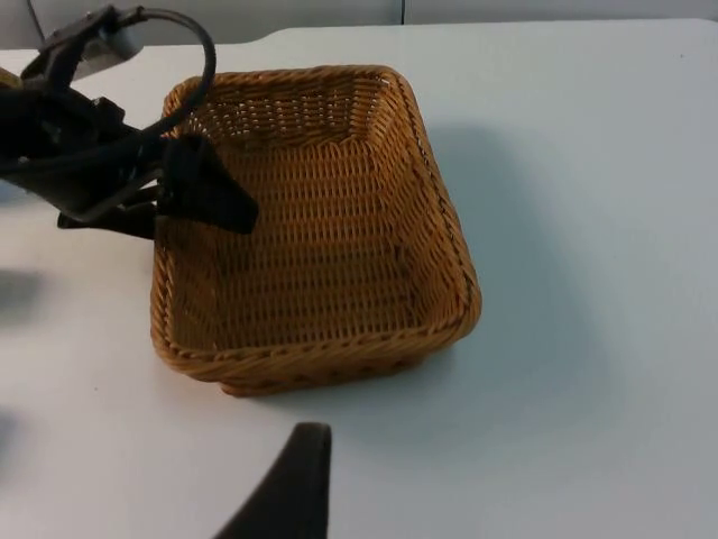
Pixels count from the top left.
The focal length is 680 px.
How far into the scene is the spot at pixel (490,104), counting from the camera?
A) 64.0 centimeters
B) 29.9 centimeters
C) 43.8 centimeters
A)
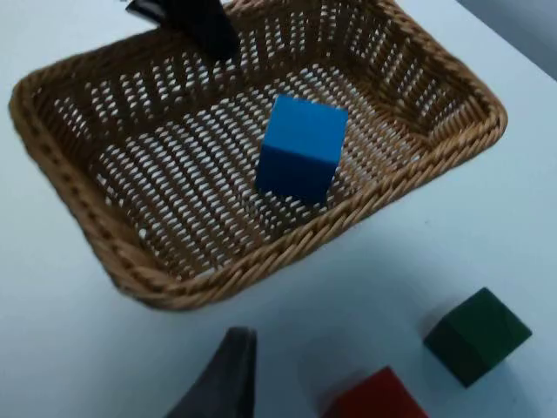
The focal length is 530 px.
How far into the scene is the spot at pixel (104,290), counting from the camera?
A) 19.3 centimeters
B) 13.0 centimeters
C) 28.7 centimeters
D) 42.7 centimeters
D)
